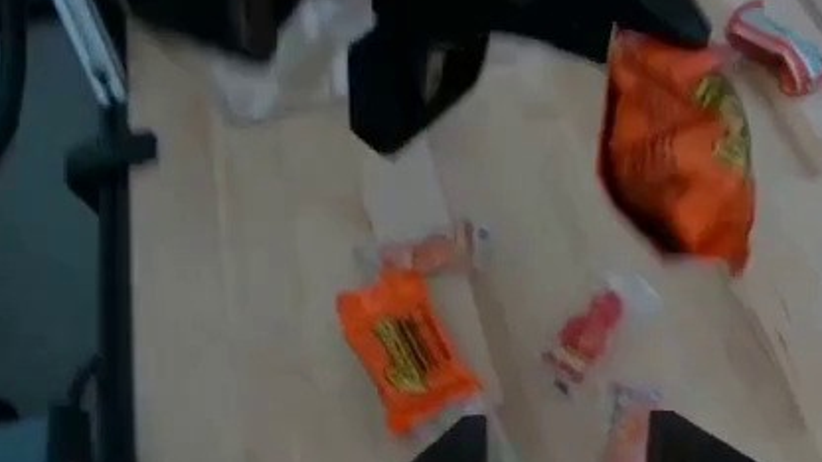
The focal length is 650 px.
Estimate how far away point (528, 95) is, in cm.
42.7
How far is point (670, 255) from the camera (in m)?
0.149
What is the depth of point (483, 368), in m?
0.345
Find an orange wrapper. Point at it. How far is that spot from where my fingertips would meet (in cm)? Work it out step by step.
Where the fingertips would meet: pixel (556, 435), depth ≈ 10.9 cm
Orange wrapper: pixel (672, 166), depth ≈ 14.8 cm
Forward = object depth − fingertip depth = 14.8 − 10.9 = 3.9 cm
Right of the fingertips ≈ 3.1 cm
Down from the fingertips ≈ -5.5 cm
Total distance = √(forward² + right² + down²) = √(3.9² + 3.1² + (-5.5)²) = 7.4 cm
